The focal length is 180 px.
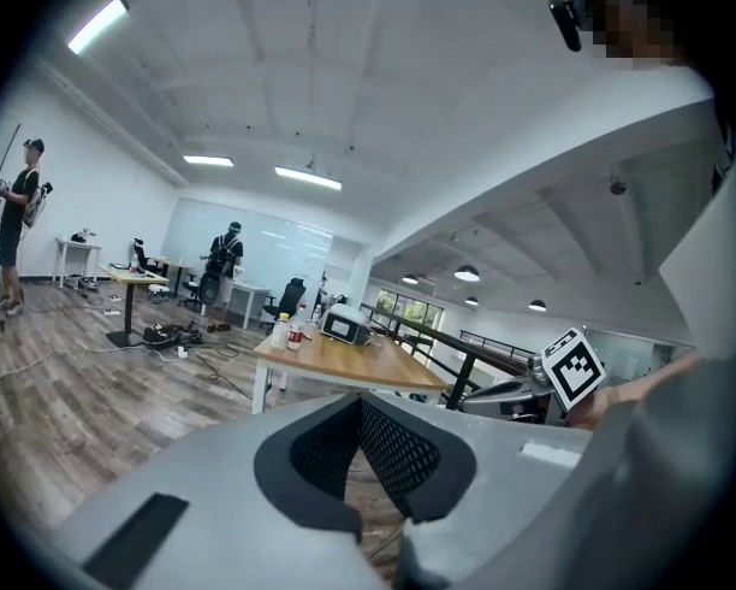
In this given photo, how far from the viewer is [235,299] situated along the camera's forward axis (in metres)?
3.65

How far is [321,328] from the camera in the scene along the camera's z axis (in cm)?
128.1

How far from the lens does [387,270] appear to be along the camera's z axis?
6887 millimetres

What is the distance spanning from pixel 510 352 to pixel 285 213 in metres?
8.49

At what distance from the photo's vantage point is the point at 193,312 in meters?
2.61

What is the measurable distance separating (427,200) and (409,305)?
536.5cm

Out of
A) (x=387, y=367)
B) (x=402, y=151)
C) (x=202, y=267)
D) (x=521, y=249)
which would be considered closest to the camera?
(x=387, y=367)

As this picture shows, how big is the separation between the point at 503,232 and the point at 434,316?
454.1cm

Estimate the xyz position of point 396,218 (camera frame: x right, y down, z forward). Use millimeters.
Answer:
(579, -1558, 3544)

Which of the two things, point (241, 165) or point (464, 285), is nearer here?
point (241, 165)

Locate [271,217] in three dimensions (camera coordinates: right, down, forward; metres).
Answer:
(-2.276, -1.859, 3.819)

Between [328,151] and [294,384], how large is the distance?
13.303ft

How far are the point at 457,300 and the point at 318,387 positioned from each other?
7.12 metres

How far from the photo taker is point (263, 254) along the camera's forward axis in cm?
378.4

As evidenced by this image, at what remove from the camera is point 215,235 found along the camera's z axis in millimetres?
3465

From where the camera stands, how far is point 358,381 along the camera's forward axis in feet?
2.63

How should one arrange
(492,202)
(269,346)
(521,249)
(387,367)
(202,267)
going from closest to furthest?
1. (269,346)
2. (387,367)
3. (492,202)
4. (202,267)
5. (521,249)

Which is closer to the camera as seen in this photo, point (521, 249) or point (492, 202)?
point (492, 202)

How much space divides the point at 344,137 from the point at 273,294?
3500 millimetres

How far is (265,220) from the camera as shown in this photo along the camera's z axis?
3.79 meters

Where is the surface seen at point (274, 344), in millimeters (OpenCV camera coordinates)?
(-431, 231, 766)

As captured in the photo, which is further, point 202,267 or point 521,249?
point 521,249

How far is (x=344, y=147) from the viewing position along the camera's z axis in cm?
291.0
